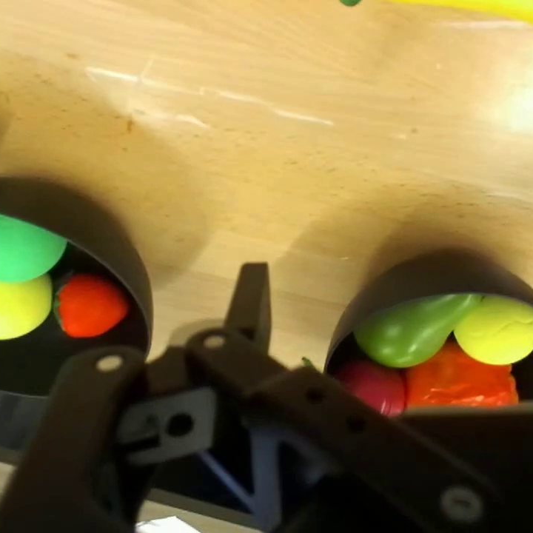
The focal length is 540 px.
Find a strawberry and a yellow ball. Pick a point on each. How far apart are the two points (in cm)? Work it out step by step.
Strawberry: at (89, 304), depth ≈ 35.9 cm
Yellow ball: at (0, 304), depth ≈ 33.2 cm
Gap across the image ≈ 4.3 cm
Depth gap = 35.9 - 33.2 = 2.7 cm
Distance = sqrt(gap across the image^2 + depth gap^2) = sqrt(4.3^2 + 2.7^2) = 5.1 cm
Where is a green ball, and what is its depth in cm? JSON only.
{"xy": [8, 243], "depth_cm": 30.3}
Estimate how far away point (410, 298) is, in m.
0.32
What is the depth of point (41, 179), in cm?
34.1
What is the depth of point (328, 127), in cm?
31.2
